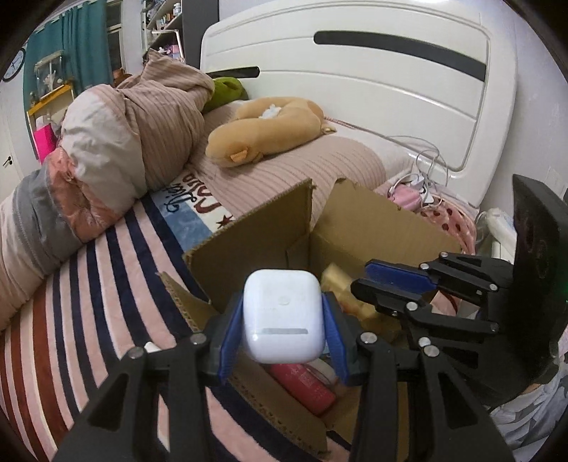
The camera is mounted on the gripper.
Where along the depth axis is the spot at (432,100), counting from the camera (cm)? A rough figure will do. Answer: 36 cm.
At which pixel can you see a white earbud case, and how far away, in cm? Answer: (284,312), 10 cm
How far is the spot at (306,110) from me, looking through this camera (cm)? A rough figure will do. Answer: 49 cm.
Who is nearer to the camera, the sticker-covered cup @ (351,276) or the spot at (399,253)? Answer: No sticker-covered cup visible.
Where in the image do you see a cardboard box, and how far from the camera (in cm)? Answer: (355,220), 21 cm
